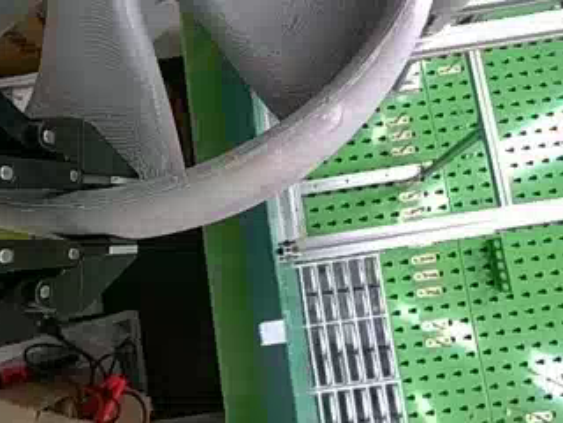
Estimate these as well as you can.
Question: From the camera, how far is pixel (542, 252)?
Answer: 114.6 cm.

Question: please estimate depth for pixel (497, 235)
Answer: 115.2 cm.

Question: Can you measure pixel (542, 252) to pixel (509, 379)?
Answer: 39.8 cm.

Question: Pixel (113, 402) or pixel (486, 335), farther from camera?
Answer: Pixel (486, 335).

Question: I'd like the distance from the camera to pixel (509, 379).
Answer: 110.5 cm.

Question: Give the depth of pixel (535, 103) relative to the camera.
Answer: 121.3 cm.

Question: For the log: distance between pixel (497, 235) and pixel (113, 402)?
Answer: 111.6 cm.

